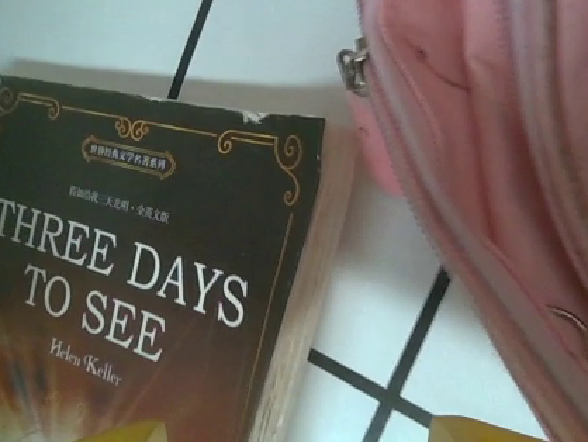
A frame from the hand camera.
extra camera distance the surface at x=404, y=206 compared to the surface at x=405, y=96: 3.8 centimeters
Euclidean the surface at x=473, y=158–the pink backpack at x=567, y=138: 2.1 centimeters
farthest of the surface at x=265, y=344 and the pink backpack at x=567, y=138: The surface at x=265, y=344
